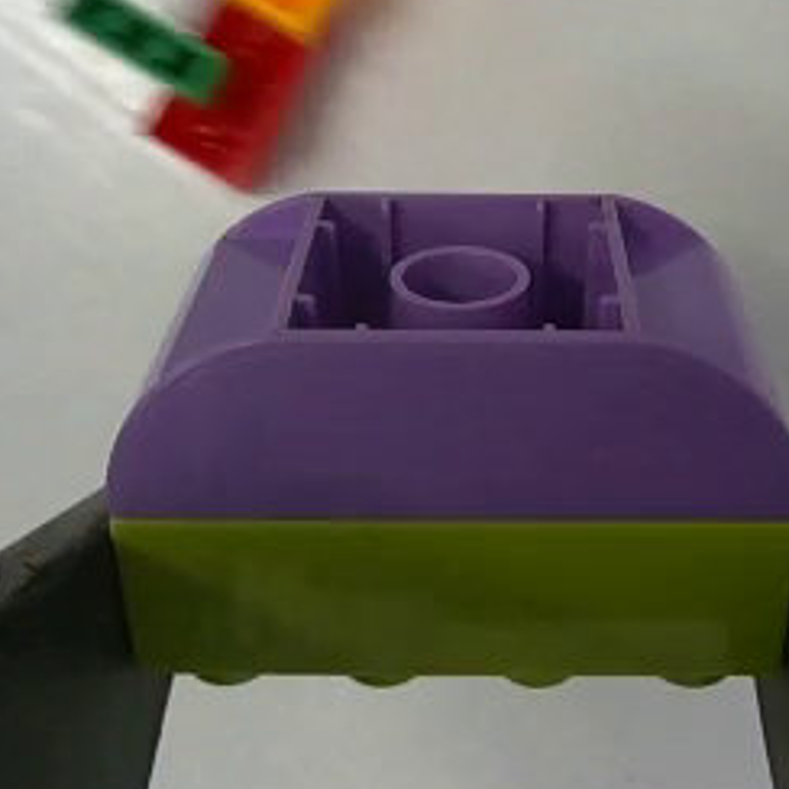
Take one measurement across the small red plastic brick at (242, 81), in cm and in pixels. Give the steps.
True span: about 2.3 cm
Endpoints: (199, 163), (271, 29)
Span in the image = sqrt((271 - 199)^2 + (163 - 29)^2) = 152 px
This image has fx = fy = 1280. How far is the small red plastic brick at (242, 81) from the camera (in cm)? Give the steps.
Depth = focal length * true span / span in the image = 1280 * 2.3 / 152 = 19.4 cm
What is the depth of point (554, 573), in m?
0.118
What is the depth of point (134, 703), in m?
0.125
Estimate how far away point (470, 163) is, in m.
0.203
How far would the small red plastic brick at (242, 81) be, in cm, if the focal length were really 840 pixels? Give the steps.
Depth = focal length * true span / span in the image = 840 * 2.3 / 152 = 12.7 cm
